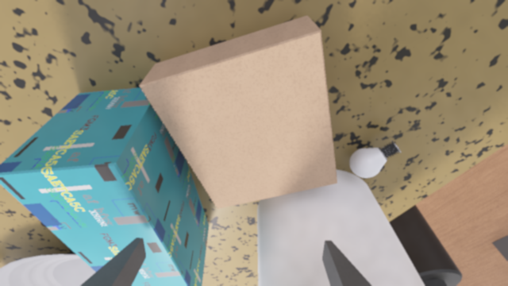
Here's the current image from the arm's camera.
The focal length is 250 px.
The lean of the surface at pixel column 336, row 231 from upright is 2°.
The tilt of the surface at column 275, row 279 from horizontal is 88°.
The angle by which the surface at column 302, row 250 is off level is 88°.
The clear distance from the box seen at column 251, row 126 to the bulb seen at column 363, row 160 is 17 mm.
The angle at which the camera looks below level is 51°.
